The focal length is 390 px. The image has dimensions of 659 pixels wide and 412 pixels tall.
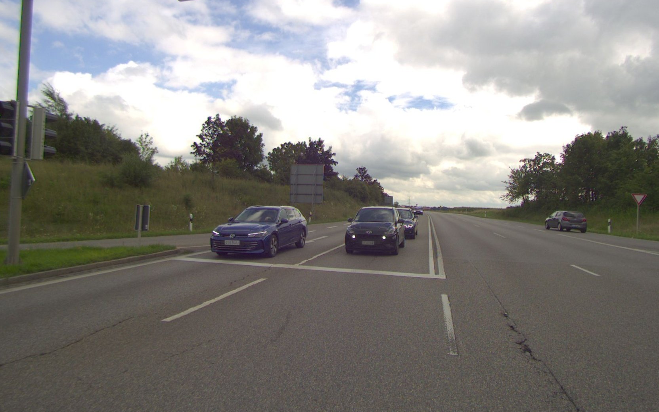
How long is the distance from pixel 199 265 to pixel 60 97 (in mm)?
32892

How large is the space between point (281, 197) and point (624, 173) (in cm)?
3701

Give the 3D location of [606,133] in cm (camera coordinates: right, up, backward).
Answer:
(3446, 866, -4941)

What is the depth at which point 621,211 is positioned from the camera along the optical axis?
38.2 meters

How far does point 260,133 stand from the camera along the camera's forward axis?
166 feet

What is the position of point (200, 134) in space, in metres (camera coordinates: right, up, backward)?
(-11.33, 5.99, -33.63)

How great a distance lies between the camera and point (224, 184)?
3554 centimetres

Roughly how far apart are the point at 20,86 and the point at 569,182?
54.1 m

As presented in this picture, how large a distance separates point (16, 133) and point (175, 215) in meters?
18.0

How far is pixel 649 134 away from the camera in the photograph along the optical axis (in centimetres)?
4646

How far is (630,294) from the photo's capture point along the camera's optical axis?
689 centimetres

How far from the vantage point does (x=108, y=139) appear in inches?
1367

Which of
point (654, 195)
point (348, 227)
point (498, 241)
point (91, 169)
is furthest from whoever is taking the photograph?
point (654, 195)

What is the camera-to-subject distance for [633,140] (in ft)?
160

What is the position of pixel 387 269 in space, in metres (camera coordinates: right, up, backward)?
(1.33, -1.40, -9.03)

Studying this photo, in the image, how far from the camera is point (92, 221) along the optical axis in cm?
2157

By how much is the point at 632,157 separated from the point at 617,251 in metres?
38.4

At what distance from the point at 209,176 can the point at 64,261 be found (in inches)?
1054

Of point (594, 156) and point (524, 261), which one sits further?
point (594, 156)

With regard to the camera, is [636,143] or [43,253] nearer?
[43,253]

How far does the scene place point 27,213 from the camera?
20156mm

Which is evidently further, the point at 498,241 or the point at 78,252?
the point at 498,241

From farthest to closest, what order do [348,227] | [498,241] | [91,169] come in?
[91,169] → [498,241] → [348,227]
